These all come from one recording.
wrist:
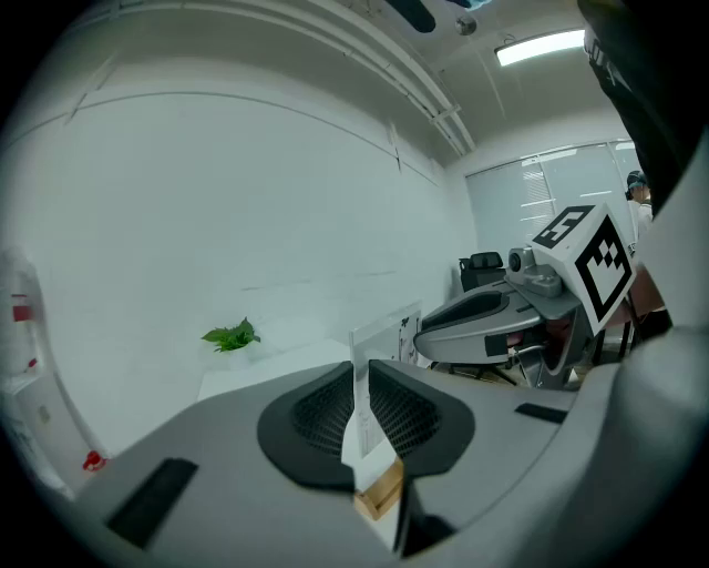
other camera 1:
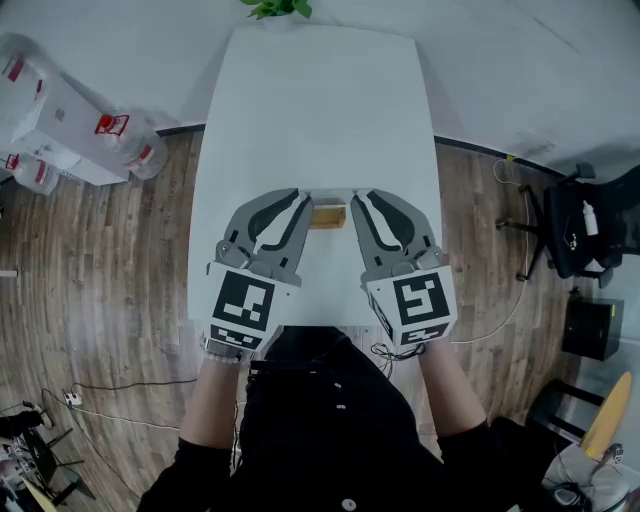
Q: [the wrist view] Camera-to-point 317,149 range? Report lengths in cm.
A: about 83.1 cm
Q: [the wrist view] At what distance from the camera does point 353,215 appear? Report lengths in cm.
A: about 98.2 cm
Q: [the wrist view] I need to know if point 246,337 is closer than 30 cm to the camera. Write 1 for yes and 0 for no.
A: 0
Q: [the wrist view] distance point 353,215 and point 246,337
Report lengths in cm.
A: about 85.5 cm
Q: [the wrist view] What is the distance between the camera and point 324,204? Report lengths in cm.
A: about 85.8 cm
